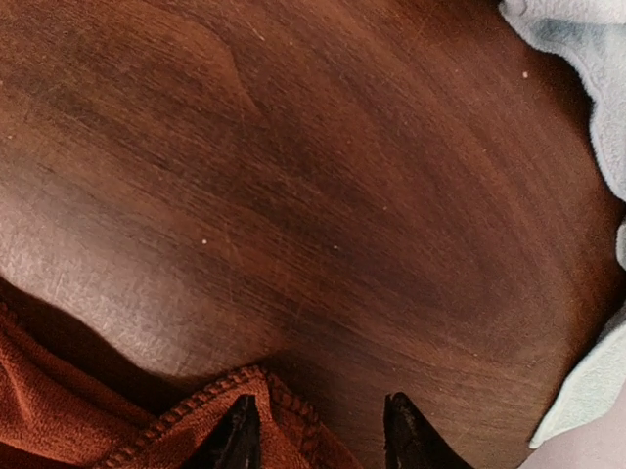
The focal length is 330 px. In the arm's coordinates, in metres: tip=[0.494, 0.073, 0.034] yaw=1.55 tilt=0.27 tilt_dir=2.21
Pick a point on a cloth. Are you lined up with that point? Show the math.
Cloth: at (62, 419)
Spot straight below the gripper: (311, 372)
Gap right in the image ≈ -0.085 m
Gap up in the image ≈ 0.002 m
Image right, in the arm's axes = (cos(yaw), sin(yaw)) = (cos(1.55), sin(1.55)) = (0.021, 1.000)
Image up, in the arm's axes = (-sin(yaw), cos(yaw)) = (-1.000, 0.021)
Move = gap right · image right + gap up · image up = -0.085 · (0.021, 1.000) + 0.002 · (-1.000, 0.021) = (-0.004, -0.085) m
New position = tip + move = (0.494, 0.073) + (-0.004, -0.085) = (0.490, -0.012) m
Length of the move = √((-0.004)² + (-0.085)²) = 0.085 m
Lined up (within 0.02 m)? 0.085 ≥ 0.02, so no
